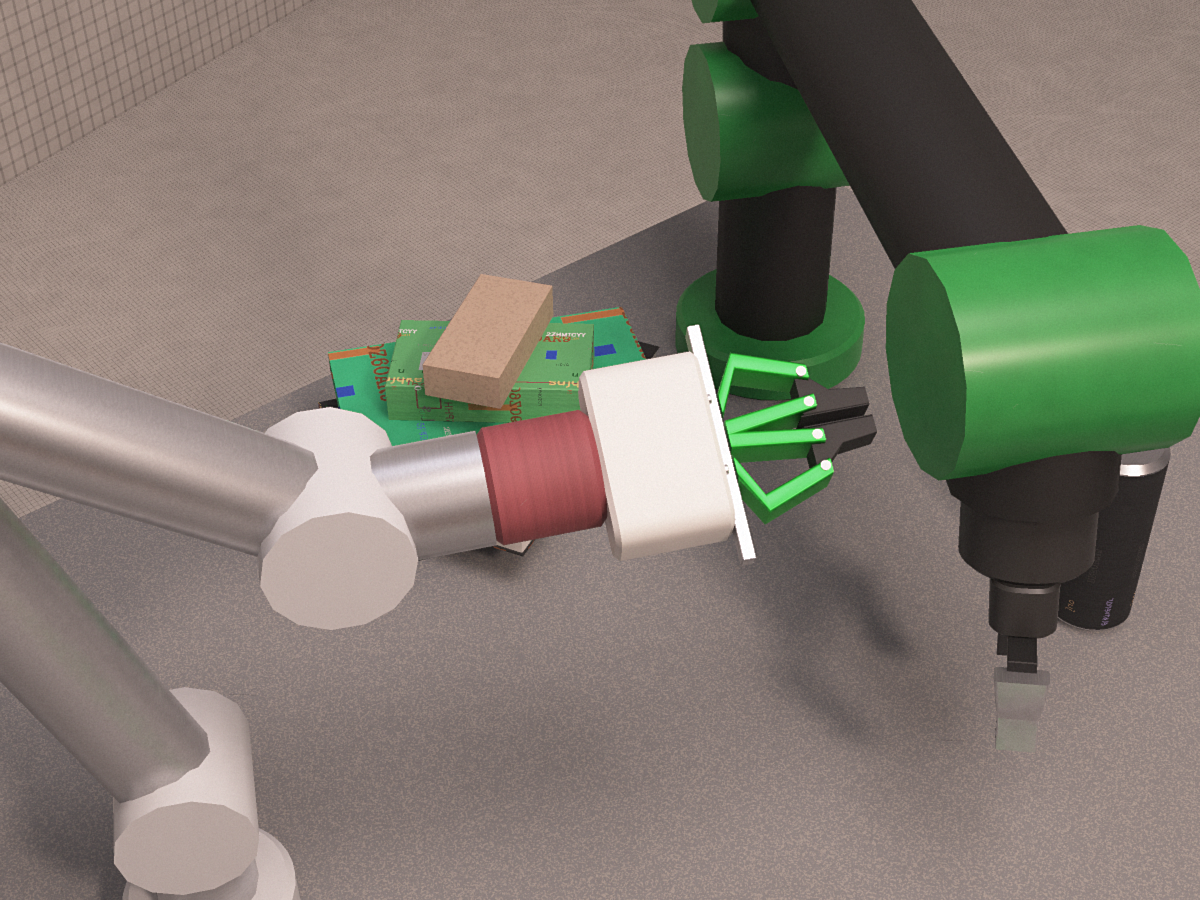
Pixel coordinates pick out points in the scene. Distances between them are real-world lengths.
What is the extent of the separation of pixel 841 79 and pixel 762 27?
183 mm

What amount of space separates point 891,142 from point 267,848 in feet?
1.62

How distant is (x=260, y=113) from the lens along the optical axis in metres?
3.47

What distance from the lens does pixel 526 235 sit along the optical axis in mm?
3105

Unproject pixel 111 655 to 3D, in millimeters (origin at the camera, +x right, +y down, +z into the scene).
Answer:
(-216, 91, 766)

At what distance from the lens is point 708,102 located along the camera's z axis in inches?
45.08

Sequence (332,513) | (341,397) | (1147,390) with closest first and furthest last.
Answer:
(332,513)
(1147,390)
(341,397)

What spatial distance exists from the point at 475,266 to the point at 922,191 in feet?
7.24

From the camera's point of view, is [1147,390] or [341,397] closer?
[1147,390]

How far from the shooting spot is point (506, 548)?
109.1cm

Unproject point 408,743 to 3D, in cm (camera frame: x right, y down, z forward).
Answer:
(-11.2, 17.2, 101.1)

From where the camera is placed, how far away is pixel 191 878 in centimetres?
83.1

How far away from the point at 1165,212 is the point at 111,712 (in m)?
2.73

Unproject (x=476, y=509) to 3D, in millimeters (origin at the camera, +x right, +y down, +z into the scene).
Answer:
(-54, 26, 750)

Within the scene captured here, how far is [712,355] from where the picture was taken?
1.25 metres

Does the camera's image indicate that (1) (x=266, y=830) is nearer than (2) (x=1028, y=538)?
No

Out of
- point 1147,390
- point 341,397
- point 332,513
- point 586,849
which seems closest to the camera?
point 332,513

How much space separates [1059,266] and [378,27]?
10.397ft

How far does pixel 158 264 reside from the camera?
3045mm

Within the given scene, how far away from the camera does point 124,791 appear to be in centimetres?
80.1

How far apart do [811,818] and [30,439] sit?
495 millimetres

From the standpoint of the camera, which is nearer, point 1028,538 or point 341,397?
point 1028,538

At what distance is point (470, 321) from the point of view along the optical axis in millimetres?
1126
